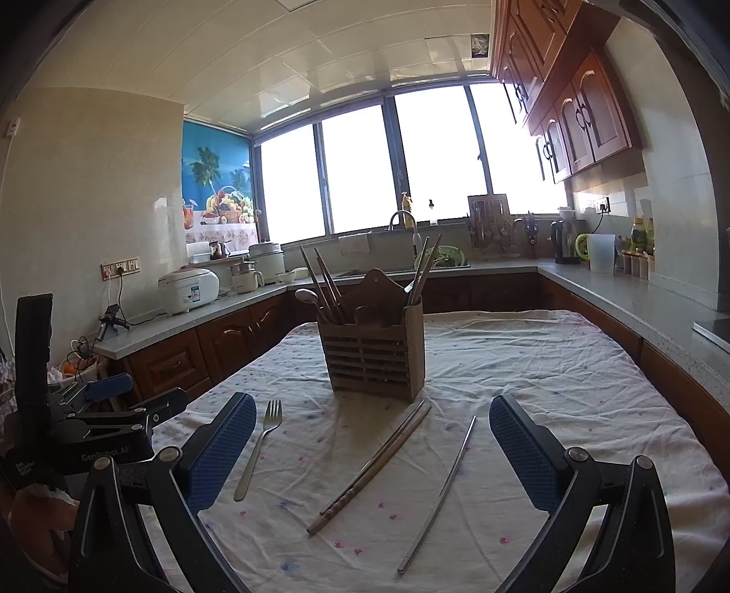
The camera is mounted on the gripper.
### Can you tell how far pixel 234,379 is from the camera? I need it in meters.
approx. 0.528 m

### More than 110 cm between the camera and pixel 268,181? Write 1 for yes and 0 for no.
1

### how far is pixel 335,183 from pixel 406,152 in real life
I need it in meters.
approx. 0.656 m

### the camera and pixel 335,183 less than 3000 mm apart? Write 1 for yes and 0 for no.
1

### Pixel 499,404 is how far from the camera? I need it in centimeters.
approx. 10.2 cm

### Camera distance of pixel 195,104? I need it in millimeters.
approx. 1342 mm

